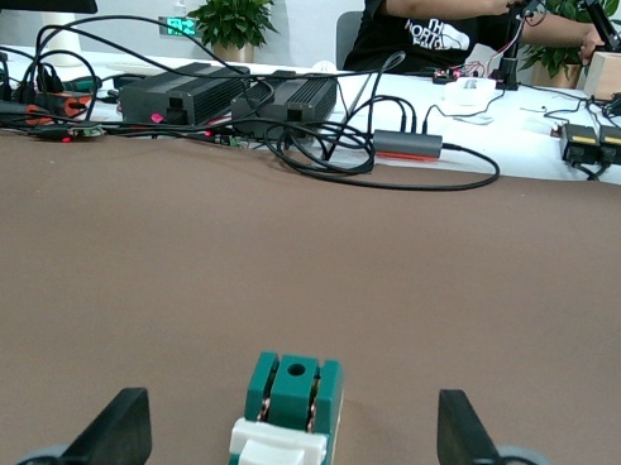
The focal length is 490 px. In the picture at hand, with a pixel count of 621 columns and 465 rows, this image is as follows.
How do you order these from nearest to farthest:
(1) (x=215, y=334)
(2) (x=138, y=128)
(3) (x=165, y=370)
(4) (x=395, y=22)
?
(3) (x=165, y=370) → (1) (x=215, y=334) → (2) (x=138, y=128) → (4) (x=395, y=22)

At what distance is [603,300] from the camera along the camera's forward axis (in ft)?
1.245

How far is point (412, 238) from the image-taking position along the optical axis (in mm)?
462

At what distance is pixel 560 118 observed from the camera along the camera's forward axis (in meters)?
0.916

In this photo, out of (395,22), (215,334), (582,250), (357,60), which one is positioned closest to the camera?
(215,334)

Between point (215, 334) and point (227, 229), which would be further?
point (227, 229)

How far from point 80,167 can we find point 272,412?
18.80 inches

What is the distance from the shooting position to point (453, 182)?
1.915 feet

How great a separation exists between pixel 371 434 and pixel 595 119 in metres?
0.894

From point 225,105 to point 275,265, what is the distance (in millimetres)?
498

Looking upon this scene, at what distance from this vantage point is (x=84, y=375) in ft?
0.986

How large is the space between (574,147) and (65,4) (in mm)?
799

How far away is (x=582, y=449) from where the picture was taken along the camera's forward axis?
0.843ft

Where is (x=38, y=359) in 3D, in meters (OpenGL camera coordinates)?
(-0.170, -0.079, -0.312)

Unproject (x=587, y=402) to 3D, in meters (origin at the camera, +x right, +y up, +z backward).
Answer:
(0.168, -0.103, -0.286)

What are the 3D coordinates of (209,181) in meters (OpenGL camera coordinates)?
(-0.115, 0.059, -0.569)

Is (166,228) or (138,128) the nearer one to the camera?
(166,228)

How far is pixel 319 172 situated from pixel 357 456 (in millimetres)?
387

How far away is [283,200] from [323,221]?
0.062m

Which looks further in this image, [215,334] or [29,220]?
[29,220]

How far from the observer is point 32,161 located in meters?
0.610

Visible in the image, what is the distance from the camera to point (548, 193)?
566 mm

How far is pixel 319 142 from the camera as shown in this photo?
2.183 ft
